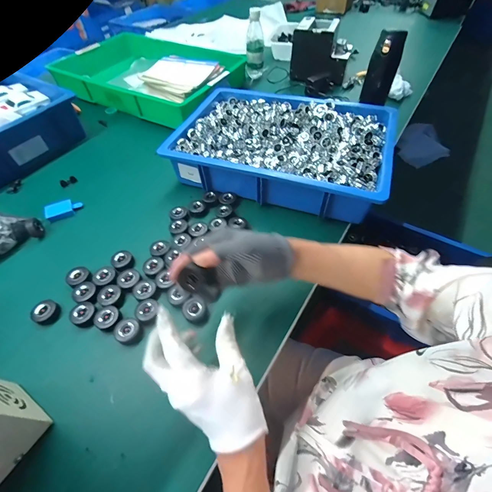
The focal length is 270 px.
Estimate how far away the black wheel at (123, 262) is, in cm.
48.9
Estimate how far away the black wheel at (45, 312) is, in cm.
43.3
